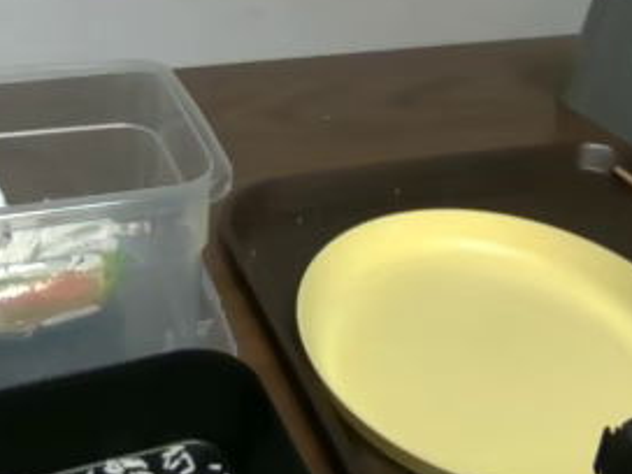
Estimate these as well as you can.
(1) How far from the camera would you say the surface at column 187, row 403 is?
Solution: Approx. 29.0 centimeters.
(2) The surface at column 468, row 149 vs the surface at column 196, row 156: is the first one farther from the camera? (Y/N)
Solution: Y.
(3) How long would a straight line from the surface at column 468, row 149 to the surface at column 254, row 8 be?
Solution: Approx. 21.2 centimeters.
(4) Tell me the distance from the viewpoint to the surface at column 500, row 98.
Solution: Approx. 61.8 centimeters.
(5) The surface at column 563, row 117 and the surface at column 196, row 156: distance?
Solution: Approx. 38.9 centimeters.
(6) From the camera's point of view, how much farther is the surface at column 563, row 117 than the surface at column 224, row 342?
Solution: Approx. 25.6 centimeters.
